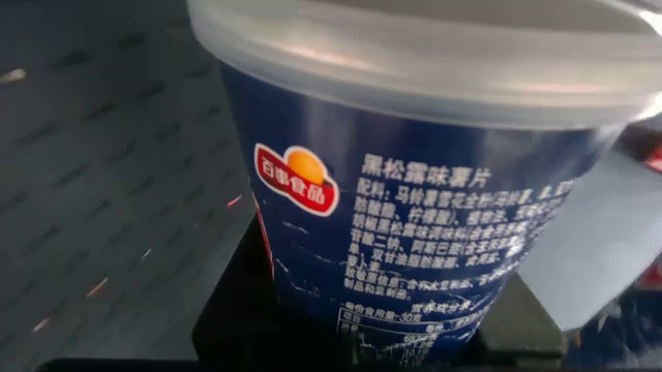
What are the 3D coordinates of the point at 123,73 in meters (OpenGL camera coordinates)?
(-0.090, 0.051, -0.145)

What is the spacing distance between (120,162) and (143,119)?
0.082 ft

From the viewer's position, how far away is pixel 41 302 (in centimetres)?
17.5

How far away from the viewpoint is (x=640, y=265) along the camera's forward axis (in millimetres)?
329

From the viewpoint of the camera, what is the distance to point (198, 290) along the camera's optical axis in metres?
0.259

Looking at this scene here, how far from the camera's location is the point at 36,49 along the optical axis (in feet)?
0.396

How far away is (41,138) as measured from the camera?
0.449ft

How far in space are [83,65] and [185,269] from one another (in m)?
0.149

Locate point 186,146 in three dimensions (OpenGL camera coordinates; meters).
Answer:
(-0.080, 0.025, -0.186)

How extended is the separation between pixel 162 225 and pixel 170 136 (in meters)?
0.060

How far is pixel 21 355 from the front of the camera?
182mm

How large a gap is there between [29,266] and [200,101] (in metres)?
0.115

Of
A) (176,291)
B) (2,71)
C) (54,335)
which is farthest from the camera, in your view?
(176,291)

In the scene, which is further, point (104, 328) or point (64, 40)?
point (104, 328)

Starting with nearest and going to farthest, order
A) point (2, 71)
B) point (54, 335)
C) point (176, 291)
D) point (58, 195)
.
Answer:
1. point (2, 71)
2. point (58, 195)
3. point (54, 335)
4. point (176, 291)

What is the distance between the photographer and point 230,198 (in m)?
0.233

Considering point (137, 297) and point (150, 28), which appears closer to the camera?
point (150, 28)

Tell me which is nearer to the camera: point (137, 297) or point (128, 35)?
point (128, 35)

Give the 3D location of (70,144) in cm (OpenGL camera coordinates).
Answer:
(-11.3, 2.0, -14.5)

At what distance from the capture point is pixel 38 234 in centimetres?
15.6

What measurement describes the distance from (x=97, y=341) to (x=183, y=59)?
18.7 centimetres

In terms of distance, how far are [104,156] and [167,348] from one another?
0.590 feet

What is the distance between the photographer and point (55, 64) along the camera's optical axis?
12.7 cm
